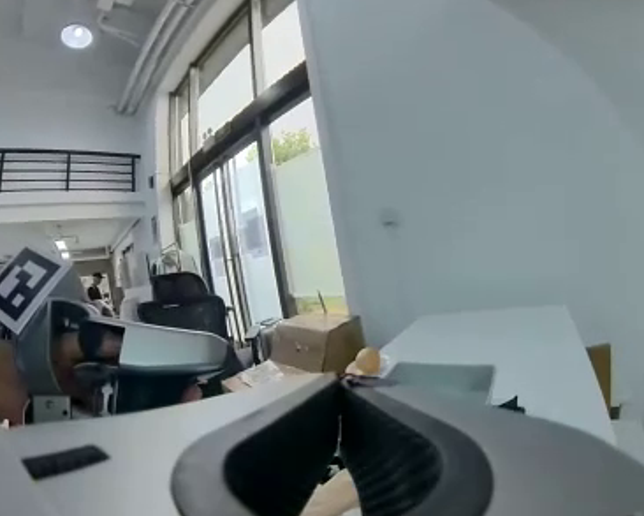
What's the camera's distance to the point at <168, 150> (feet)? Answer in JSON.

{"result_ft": 14.2}

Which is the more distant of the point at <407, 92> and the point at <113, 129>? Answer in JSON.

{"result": "point at <113, 129>"}

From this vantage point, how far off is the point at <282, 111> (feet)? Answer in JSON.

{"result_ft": 7.7}

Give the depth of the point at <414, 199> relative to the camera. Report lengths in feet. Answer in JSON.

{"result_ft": 4.2}

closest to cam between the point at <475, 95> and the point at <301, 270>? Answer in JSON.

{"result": "point at <475, 95>"}

